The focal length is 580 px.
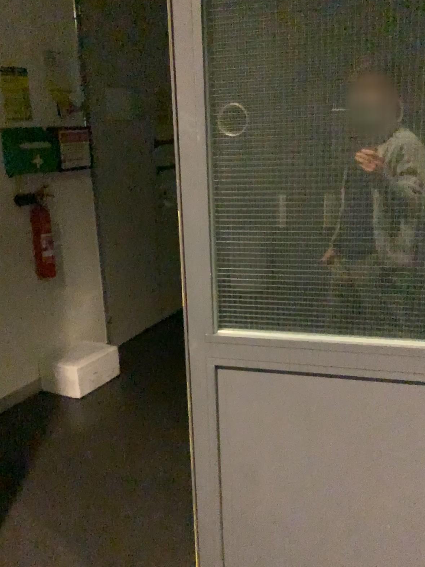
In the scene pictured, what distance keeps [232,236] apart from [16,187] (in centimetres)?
221

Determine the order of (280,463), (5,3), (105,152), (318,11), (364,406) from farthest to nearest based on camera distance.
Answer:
(105,152) → (5,3) → (280,463) → (364,406) → (318,11)

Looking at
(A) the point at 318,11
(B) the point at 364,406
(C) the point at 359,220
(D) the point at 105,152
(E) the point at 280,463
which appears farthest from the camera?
(D) the point at 105,152

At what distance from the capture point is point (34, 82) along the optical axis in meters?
3.26

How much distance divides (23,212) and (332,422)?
243 centimetres

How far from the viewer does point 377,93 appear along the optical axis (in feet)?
3.84

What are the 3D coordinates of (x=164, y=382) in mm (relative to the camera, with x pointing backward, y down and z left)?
(-3578, 613, 298)

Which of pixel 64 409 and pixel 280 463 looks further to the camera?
pixel 64 409

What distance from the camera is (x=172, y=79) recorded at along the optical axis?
125cm

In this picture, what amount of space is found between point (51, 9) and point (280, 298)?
9.08 ft

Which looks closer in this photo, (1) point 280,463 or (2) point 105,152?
(1) point 280,463

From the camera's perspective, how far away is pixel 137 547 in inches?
85.0

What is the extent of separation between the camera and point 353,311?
4.30ft

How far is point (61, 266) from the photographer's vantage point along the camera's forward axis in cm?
363

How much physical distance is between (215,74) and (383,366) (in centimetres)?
74

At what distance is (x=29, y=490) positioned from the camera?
253 cm

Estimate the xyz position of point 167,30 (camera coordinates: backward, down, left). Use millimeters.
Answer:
(-1219, -532, 95)

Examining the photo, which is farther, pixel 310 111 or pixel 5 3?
pixel 5 3

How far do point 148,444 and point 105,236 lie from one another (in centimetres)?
164

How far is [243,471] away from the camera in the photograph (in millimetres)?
1469

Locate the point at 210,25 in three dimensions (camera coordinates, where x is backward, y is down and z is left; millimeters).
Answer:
(-1214, -540, 4)

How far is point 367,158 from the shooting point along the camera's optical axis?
121cm

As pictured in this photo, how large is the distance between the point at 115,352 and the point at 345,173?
9.99 feet
